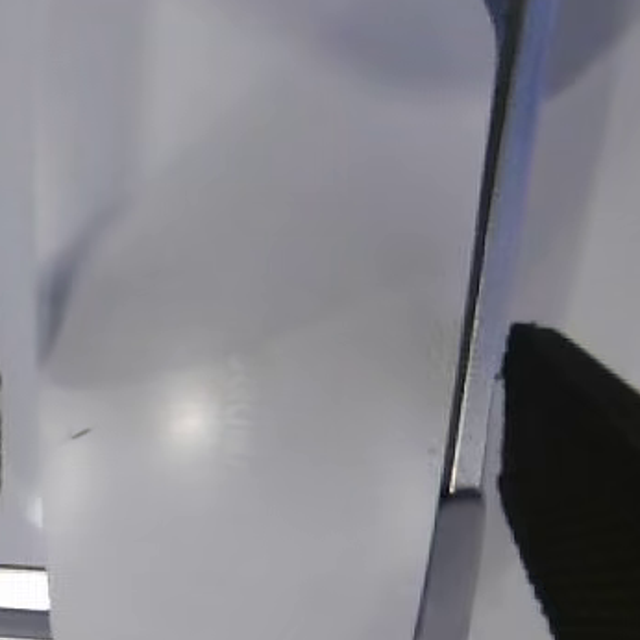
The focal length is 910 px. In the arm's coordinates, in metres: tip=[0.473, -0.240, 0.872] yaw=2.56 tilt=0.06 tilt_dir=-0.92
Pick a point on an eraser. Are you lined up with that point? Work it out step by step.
Eraser: at (259, 287)
Spot straight below the gripper: (248, 343)
Error right in the picture ≈ 0.001 m
Error up in the picture ≈ 0.009 m
Picture right, in the arm's axes = (cos(yaw), sin(yaw)) = (cos(2.56), sin(2.56)) = (-0.836, 0.549)
Picture up, in the arm's axes = (-sin(yaw), cos(yaw)) = (-0.549, -0.836)
Move = error right × picture right + error up × picture up = 0.001 × (-0.836, 0.549) + 0.009 × (-0.549, -0.836) = (-0.006, -0.007) m
Target = tip + move = (0.473, -0.240) + (-0.006, -0.007) = (0.467, -0.247) m
Distance to move = √((-0.006)² + (-0.007)²) = 0.009 m
Lined up (within 0.02 m)? 0.009 < 0.02, so yes
